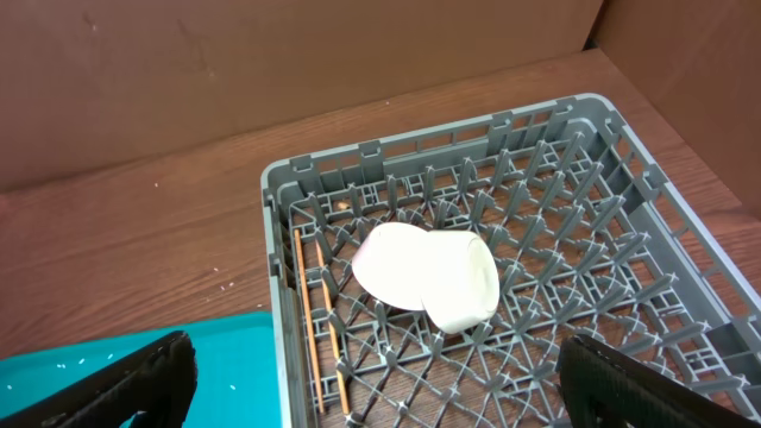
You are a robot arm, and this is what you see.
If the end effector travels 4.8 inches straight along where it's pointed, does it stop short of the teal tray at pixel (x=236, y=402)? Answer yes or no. yes
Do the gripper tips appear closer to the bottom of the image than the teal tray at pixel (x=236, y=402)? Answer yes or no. No.
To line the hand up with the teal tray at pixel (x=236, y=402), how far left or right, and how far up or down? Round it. Move 7 inches left and 13 inches down.
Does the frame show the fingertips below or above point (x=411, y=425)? In the frame, the fingertips are above point (x=411, y=425).
